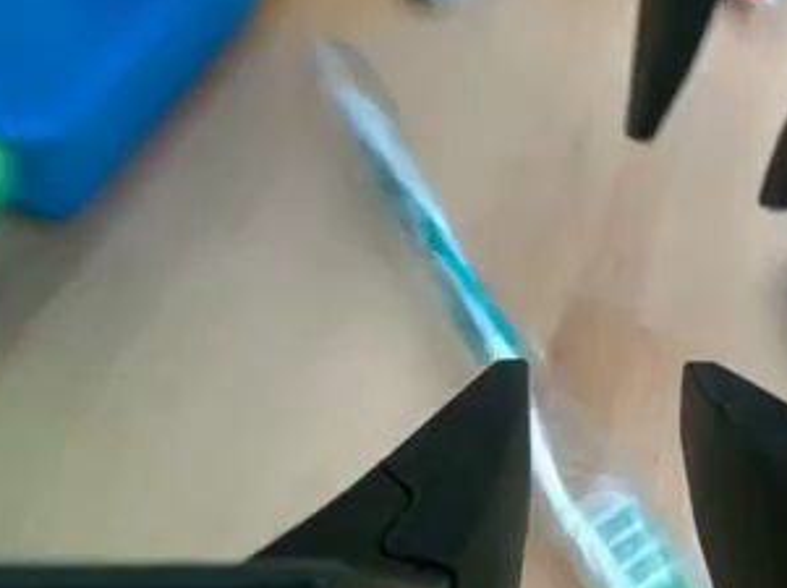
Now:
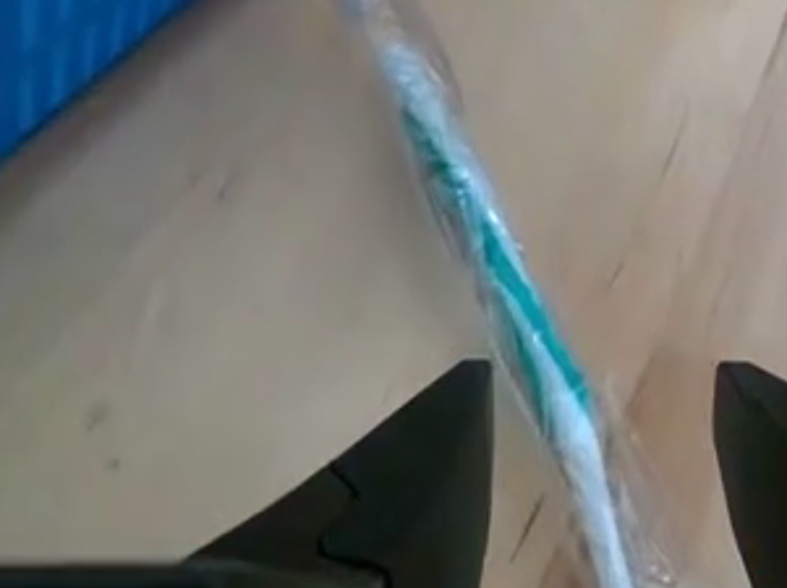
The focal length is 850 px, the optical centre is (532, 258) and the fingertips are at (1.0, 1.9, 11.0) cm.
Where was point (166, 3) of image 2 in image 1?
[182, 83]
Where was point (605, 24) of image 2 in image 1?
[519, 47]
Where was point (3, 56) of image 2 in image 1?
[86, 151]
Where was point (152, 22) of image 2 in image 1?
[172, 95]
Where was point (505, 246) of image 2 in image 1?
[446, 237]
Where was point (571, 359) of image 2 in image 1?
[503, 315]
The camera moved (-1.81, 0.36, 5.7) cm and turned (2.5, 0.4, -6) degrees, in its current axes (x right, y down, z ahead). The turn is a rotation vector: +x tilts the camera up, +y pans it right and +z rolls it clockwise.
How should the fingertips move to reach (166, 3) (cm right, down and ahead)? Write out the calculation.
Match in image 1: (182, 83)
Lens distortion: small
Corrected for the turn = (182, 83) rotated by (-2.5, -0.4, 6) degrees = (196, 85)
Parallax in y = 85 − 3 = 82 px
Pixels from centre = 85 − 258 = -173 px
Depth = (focal length × move down − pixels from centre × move ahead) ÷ parallax = (850 × 0.36 − (-173) × 5.7) ÷ 82 = (306 − (-986.1)) ÷ 82 = 1292.1 ÷ 82 = 15.8 cm
Right of the camera = (x − centre x) × depth ÷ focal length = (166 − 532) × 15.8 ÷ 850 = -6.8 cm
Down from the camera = (y − centre y) × depth ÷ focal length = (3 − 258) × 15.8 ÷ 850 = -4.7 cm
From the fingertips = (right, down, depth) − fingertips = (-6.8, -4.7, 15.8) − (1.0, 1.9, 11.0) = (-7.8, -6.6, 4.8) cm
Between the fingers? no
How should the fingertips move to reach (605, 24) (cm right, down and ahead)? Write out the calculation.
Match in image 1: (519, 47)
Lens distortion: small
Corrected for the turn = (519, 47) rotated by (-2.5, -0.4, 6) degrees = (533, 85)
Parallax in x = 533 − 605 = -72 px
Pixels from centre = 533 − 532 = 1 px
Depth = (focal length × move right − pixels from centre × move ahead) ÷ parallax = (850 × (-1.81) − 1 × 5.7) ÷ (-72) = (-1538.5 − 5.7) ÷ (-72) = -1544.2 ÷ (-72) = 21.4 cm
Right of the camera = (x − centre x) × depth ÷ focal length = (605 − 532) × 21.4 ÷ 850 = 1.8 cm
Down from the camera = (y − centre y) × depth ÷ focal length = (24 − 258) × 21.4 ÷ 850 = -5.9 cm
From the fingertips = (right, down, depth) − fingertips = (1.8, -5.9, 21.4) − (1.0, 1.9, 11.0) = (0.8, -7.8, 10.4) cm
Between the fingers? no
